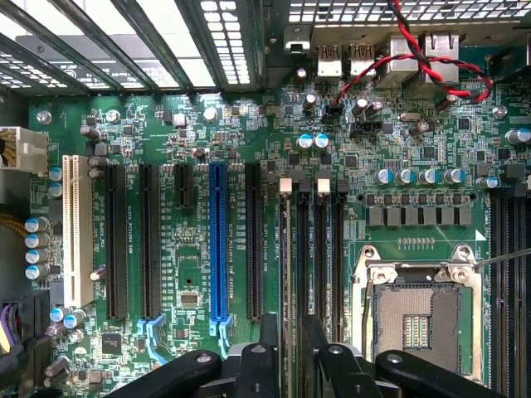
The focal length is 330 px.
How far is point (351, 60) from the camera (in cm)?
17.7
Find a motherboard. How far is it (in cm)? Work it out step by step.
Position in the image: (192, 215)
Edges: (26, 239), (524, 237)
Apparent size = √((524 − 26)² + (239 − 237)²) = 498 px
Physical size ≈ 29.0 cm
Distance = focal length × physical size / apparent size = 330 × 29.0 / 498 = 19.2 cm
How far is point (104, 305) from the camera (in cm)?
19.6
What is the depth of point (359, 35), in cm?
16.4
